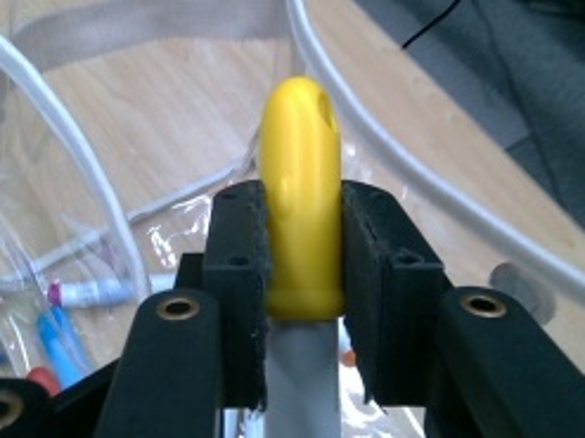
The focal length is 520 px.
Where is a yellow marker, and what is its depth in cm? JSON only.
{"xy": [301, 143], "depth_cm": 10.2}
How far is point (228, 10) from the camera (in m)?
0.240
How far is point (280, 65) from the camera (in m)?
0.437
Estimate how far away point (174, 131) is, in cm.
38.6
